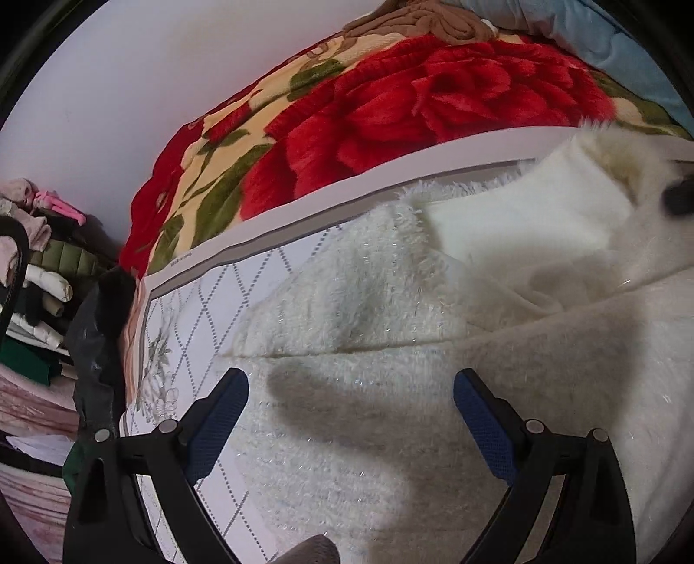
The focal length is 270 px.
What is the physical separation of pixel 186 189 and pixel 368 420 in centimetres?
61.1

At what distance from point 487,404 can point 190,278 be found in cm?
40.0

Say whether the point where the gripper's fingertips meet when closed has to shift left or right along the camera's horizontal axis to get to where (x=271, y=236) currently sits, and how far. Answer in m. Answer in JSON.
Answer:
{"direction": "left", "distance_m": 0.088}

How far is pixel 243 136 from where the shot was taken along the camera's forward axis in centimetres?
43.4

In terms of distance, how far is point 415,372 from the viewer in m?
0.14

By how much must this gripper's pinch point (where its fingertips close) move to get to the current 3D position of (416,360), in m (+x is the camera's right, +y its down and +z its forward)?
(0.037, 0.003, 0.012)

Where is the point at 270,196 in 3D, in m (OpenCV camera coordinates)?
(-0.102, -0.124, 0.317)

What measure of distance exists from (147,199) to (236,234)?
61.9cm

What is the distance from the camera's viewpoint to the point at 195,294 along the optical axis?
32.7 centimetres

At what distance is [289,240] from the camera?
0.27m

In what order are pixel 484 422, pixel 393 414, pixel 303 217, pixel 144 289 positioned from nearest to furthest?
pixel 484 422 → pixel 393 414 → pixel 303 217 → pixel 144 289

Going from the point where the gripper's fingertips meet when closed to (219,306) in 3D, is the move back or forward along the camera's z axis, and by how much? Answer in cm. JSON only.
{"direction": "forward", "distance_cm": 16.1}

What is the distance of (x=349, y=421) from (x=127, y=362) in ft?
1.67

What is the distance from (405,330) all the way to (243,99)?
27.11 inches

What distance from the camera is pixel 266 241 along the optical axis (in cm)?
28.7

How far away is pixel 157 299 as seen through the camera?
15.45 inches

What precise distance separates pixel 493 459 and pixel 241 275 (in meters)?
0.29

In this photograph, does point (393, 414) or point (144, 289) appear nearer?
point (393, 414)

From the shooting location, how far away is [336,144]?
0.30 meters

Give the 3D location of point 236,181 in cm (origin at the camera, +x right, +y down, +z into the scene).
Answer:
(-18.4, -18.0, 37.6)

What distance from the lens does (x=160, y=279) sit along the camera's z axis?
410 mm

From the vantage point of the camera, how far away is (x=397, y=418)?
0.14 m

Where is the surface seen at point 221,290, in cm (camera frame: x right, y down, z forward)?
(-15.8, -0.2, 30.0)

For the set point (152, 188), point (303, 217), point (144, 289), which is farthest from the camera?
point (152, 188)

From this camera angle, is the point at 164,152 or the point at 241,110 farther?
the point at 164,152

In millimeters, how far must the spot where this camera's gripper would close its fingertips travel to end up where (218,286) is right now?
244

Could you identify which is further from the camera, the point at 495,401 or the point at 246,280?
the point at 246,280
